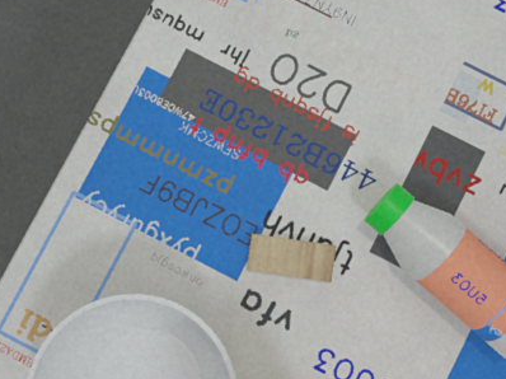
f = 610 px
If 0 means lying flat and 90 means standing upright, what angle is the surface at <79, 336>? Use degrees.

61°

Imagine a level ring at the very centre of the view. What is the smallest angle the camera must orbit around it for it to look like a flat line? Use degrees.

84°

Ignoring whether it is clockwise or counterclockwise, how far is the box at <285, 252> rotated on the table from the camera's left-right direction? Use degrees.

8°

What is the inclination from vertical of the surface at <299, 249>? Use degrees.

90°

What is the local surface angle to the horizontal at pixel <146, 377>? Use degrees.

0°

